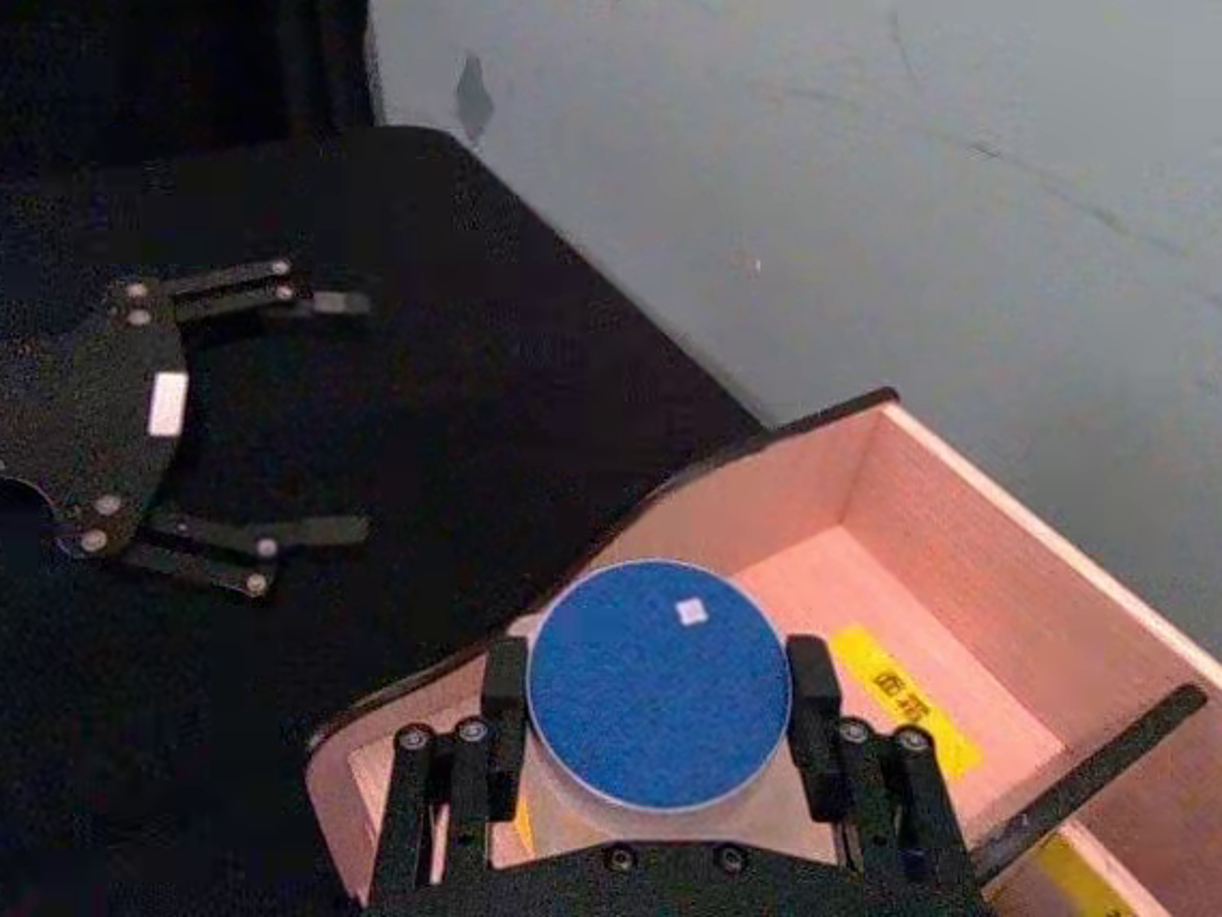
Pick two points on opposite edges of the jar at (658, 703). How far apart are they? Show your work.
Physical span ≈ 4.5 cm
Edges: (528, 711), (788, 696)
Span in pixels = √((788 - 528)² + (711 - 696)²) = 260 px
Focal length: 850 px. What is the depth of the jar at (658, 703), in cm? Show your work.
Distance = focal length · physical span / span in pixels = 850 · 4.5 / 260 = 14.7 cm
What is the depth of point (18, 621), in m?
0.331
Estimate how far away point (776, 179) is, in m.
0.402
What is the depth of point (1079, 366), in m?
0.300
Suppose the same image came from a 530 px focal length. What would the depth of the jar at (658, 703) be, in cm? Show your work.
Distance = focal length · physical span / span in pixels = 530 · 4.5 / 260 = 9.2 cm
